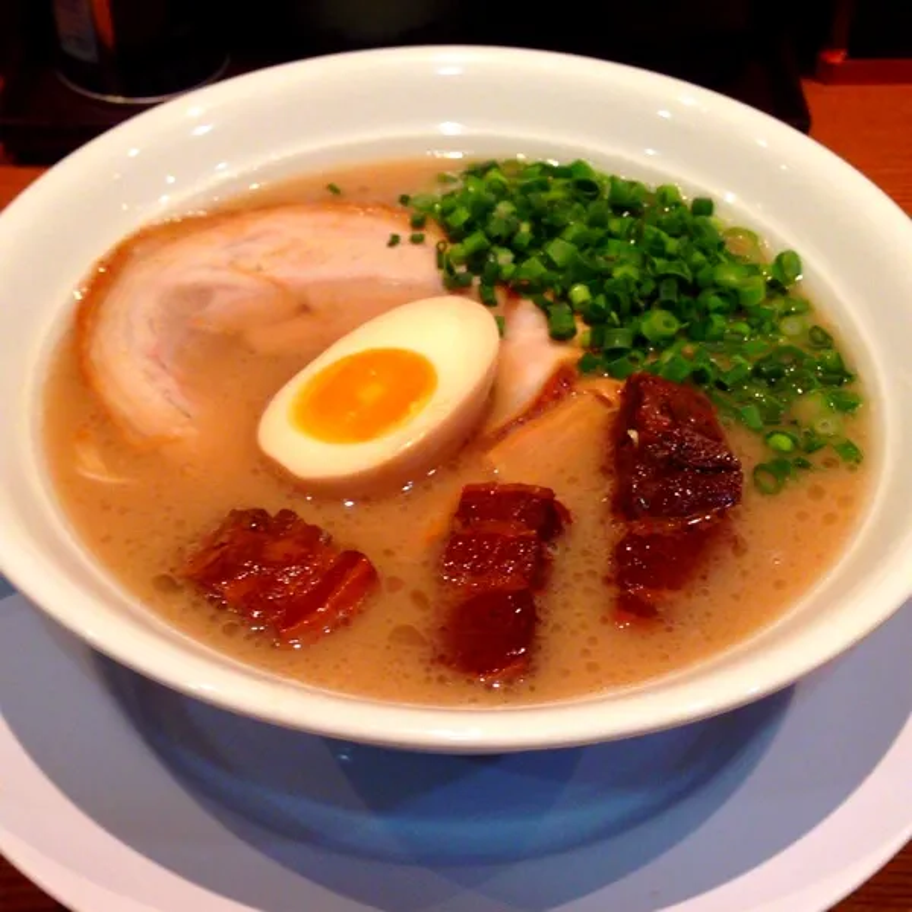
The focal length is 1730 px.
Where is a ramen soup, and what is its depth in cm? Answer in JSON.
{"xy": [458, 432], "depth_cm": 37.2}
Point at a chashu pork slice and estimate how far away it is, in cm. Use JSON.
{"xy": [239, 297], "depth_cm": 41.0}
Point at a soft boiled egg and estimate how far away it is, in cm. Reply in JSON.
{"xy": [385, 397], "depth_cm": 37.3}
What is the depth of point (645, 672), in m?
0.333
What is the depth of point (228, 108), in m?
0.432
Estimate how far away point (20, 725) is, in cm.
34.6
